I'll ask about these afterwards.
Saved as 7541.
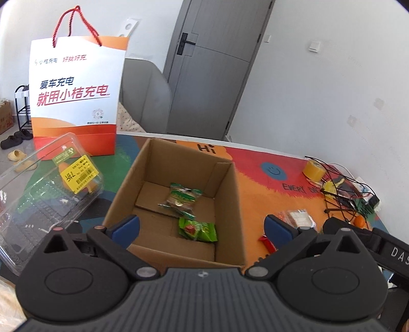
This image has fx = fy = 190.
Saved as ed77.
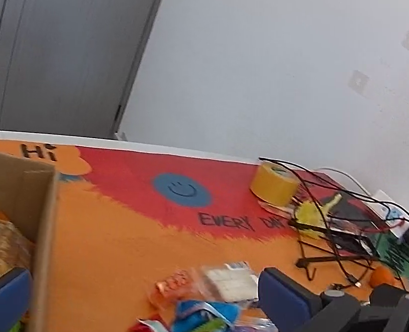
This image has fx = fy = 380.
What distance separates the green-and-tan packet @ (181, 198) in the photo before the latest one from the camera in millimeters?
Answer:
317
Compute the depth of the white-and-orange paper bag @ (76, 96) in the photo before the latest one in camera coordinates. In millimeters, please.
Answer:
284
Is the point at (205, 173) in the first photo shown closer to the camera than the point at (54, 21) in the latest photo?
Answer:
yes
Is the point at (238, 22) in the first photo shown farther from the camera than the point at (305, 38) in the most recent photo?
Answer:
yes
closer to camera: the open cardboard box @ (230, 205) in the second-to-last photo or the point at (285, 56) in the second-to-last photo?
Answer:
open cardboard box @ (230, 205) in the second-to-last photo
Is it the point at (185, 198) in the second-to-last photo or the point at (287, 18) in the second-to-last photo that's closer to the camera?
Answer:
point at (185, 198) in the second-to-last photo
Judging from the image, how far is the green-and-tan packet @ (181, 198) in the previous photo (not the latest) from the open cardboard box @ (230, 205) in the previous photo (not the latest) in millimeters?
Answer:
87
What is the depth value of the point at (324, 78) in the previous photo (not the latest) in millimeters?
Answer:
912
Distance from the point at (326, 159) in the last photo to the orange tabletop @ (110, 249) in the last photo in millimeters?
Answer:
787
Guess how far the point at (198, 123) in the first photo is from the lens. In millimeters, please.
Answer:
2063
